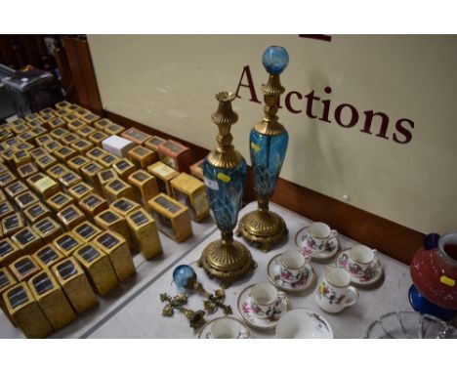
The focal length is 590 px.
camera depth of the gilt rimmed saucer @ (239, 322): 116.3 centimetres
